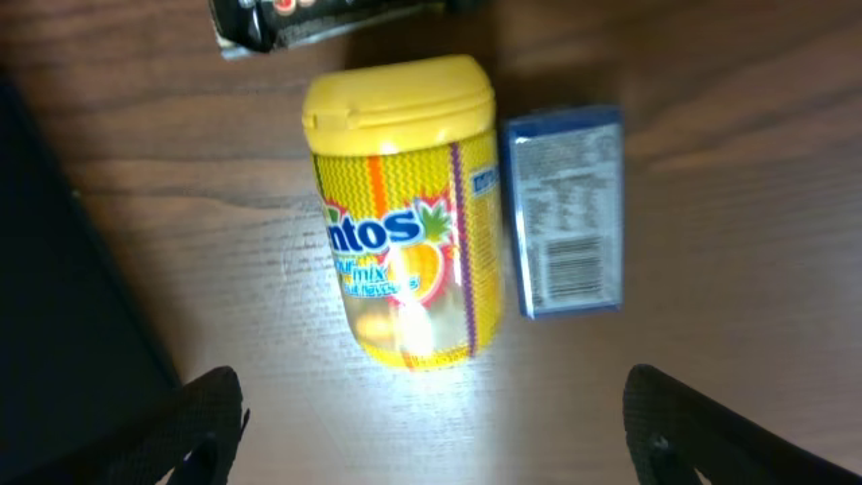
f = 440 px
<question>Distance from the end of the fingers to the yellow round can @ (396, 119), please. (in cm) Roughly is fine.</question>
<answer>7</answer>
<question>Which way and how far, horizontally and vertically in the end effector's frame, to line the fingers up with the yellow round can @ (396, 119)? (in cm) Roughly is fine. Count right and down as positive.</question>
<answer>-1, -5</answer>
